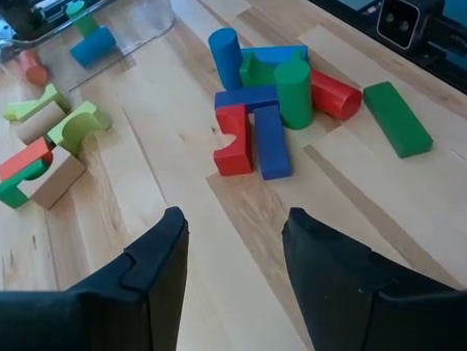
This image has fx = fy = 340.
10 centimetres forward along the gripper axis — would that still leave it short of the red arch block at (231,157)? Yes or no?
yes
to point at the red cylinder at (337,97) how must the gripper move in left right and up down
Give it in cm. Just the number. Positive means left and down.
(-10.6, -1.3)
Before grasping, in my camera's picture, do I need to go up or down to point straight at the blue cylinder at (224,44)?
up
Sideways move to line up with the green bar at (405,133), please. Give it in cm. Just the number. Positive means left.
-15.2
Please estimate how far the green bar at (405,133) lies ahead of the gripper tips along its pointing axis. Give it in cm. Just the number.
16.6
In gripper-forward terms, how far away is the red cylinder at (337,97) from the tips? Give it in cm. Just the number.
20.0
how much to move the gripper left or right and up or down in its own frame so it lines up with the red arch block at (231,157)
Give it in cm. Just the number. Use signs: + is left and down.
(-1.3, 3.5)
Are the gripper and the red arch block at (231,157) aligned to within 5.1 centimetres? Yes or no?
yes
